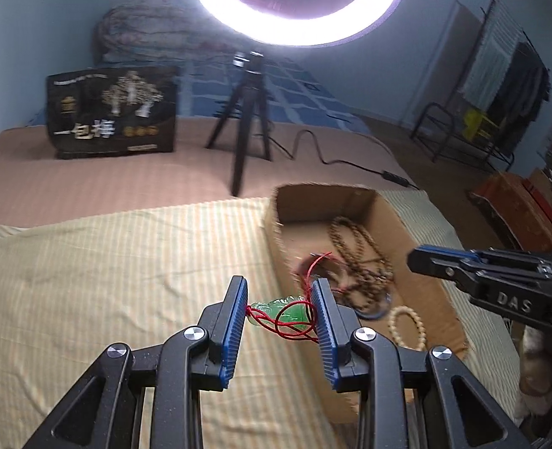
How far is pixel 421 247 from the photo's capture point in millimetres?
171

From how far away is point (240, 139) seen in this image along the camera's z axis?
34.5cm

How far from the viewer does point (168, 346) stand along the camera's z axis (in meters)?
0.067

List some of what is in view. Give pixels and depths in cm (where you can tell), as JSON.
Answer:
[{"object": "red cord", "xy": [287, 314]}, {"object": "rack", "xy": [482, 92], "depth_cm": 129.6}]

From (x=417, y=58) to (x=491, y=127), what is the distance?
880mm

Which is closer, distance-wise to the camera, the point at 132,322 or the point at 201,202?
the point at 132,322

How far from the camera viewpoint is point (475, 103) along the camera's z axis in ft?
4.525

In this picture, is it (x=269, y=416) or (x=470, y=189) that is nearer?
(x=269, y=416)

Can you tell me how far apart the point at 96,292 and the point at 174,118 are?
274 mm

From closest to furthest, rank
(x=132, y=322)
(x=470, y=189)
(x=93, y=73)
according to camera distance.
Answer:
(x=132, y=322) → (x=93, y=73) → (x=470, y=189)

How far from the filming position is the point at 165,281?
24.8cm

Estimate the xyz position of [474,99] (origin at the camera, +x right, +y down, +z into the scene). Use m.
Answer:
(1.489, -0.928, 1.347)

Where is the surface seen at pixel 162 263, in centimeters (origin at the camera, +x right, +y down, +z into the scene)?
(-12.3, 4.3, 26.1)

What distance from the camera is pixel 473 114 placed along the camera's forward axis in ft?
4.873

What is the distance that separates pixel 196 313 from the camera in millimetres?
235

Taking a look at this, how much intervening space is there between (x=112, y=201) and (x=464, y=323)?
1.755ft

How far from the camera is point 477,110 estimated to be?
1457 mm

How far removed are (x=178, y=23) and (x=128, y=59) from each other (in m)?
0.244
